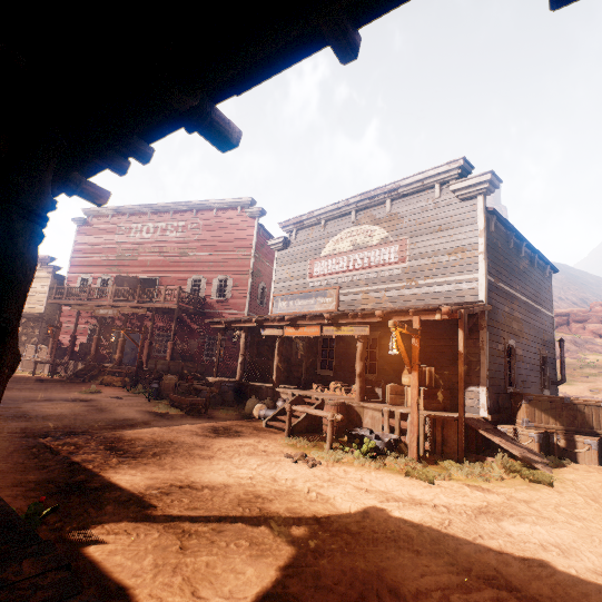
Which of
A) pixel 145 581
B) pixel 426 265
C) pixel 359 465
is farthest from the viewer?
pixel 426 265

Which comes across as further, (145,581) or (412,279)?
(412,279)

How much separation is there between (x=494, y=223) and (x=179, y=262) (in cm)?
2012

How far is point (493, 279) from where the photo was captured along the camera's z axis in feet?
36.6

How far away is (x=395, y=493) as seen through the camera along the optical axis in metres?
6.12

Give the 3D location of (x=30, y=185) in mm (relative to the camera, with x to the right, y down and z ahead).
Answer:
(-1797, -771, 2317)

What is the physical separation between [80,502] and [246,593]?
2781mm

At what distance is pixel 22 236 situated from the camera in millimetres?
2273

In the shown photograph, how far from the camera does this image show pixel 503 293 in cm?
1174

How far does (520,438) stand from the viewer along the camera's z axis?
9.47 meters

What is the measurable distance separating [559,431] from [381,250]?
25.0 feet

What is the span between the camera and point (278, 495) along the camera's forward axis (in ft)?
18.1

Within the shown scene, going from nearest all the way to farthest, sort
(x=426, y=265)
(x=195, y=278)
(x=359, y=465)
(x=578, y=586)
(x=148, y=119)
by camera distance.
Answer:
(x=148, y=119) → (x=578, y=586) → (x=359, y=465) → (x=426, y=265) → (x=195, y=278)

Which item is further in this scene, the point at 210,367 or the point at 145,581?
the point at 210,367

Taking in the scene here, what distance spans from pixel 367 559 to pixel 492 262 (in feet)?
32.5

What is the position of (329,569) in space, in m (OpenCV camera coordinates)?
(0.29, 2.68, 3.61)

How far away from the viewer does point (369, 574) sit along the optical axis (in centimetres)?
359

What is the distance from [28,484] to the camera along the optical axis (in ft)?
16.3

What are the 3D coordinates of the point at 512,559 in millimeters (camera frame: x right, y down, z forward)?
(2424, 2960, 4187)

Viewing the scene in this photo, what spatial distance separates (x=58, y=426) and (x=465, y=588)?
9.14 metres

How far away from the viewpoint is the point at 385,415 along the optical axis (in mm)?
10046

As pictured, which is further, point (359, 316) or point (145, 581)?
point (359, 316)

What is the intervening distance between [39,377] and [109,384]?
4.88 metres
